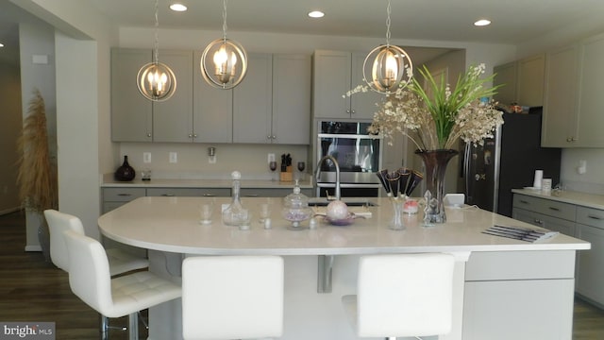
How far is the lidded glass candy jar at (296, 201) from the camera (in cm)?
217.4
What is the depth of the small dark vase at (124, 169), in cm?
460.2
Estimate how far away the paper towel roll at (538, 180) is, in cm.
426.2
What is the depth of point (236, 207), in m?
2.22
